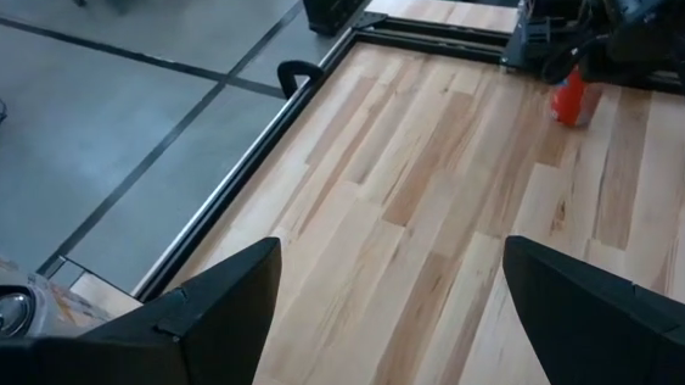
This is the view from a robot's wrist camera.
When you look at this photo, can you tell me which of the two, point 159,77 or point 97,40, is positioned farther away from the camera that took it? Point 97,40.
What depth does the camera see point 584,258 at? 0.47 m.
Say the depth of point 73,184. 2.06 m.
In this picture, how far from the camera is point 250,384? 0.09 m.
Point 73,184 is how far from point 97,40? 1.44 m.
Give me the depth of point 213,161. 1.96 m.
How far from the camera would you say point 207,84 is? 2.35 m.
